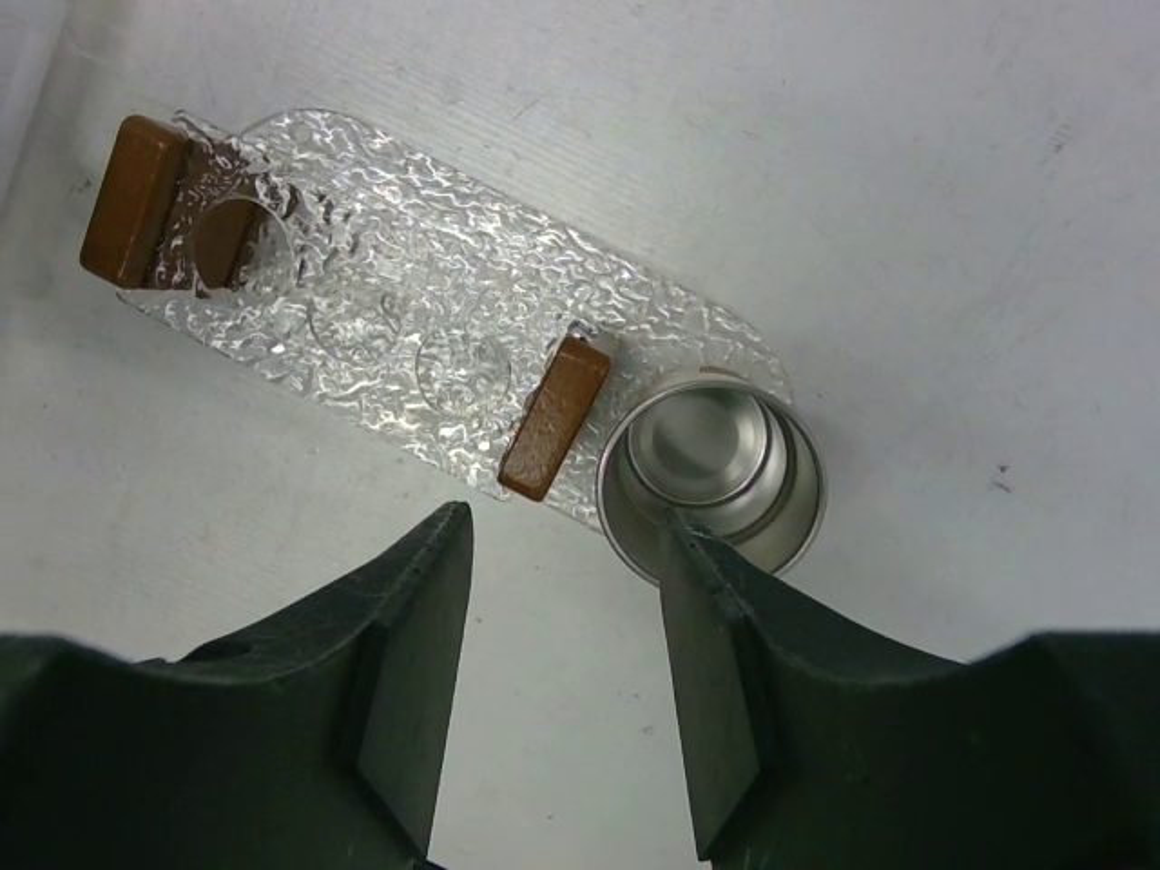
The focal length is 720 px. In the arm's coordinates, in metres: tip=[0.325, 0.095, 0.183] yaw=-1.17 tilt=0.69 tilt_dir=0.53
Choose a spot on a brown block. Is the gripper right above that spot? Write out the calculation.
Brown block: pixel (553, 417)
Where the gripper would land: (608, 402)
Gap right in the picture ≈ -0.015 m
Gap up in the picture ≈ 0.005 m (measured parallel to the ground, though from here the point appears below the landing spot)
Picture right, in the arm's axes = (cos(yaw), sin(yaw)) = (cos(-1.17), sin(-1.17)) = (0.390, -0.921)
Picture up, in the arm's axes = (-sin(yaw), cos(yaw)) = (0.921, 0.390)
Move = gap right × picture right + gap up × picture up = -0.015 × (0.390, -0.921) + 0.005 × (0.921, 0.390) = (-0.001, 0.016) m
Goal = tip + move = (0.325, 0.095) + (-0.001, 0.016) = (0.324, 0.111) m
Distance to move = √((-0.001)² + 0.016²) = 0.016 m
Lined up (within 0.02 m)? 0.016 < 0.02, so yes
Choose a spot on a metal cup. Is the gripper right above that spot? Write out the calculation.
Metal cup: pixel (711, 475)
Where the gripper would land: (608, 402)
Gap right in the picture ≈ 0.048 m
Gap up in the picture ≈ -0.033 m
Picture right, in the arm's axes = (cos(yaw), sin(yaw)) = (cos(-1.17), sin(-1.17)) = (0.390, -0.921)
Picture up, in the arm's axes = (-sin(yaw), cos(yaw)) = (0.921, 0.390)
Move = gap right × picture right + gap up × picture up = 0.048 × (0.390, -0.921) + (-0.033) × (0.921, 0.390) = (-0.012, -0.057) m
Goal = tip + move = (0.325, 0.095) + (-0.012, -0.057) = (0.313, 0.038) m
Distance to move = √((-0.012)² + (-0.057)²) = 0.058 m
Lined up (within 0.02 m)? 0.058 ≥ 0.02, so no
